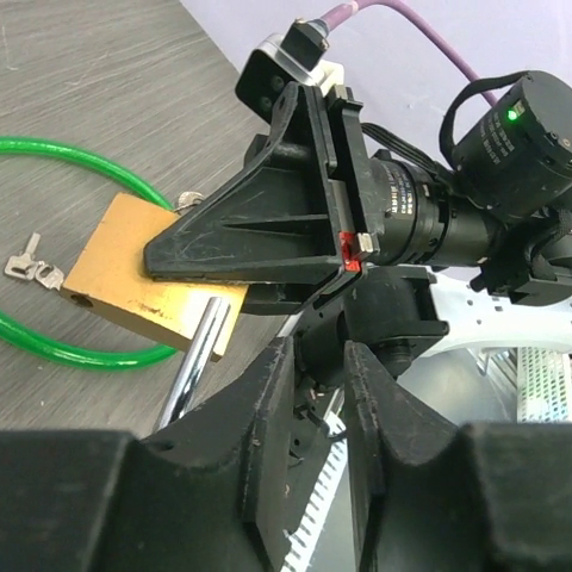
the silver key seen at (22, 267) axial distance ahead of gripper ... 6.1 inches
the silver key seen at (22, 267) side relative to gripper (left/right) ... left
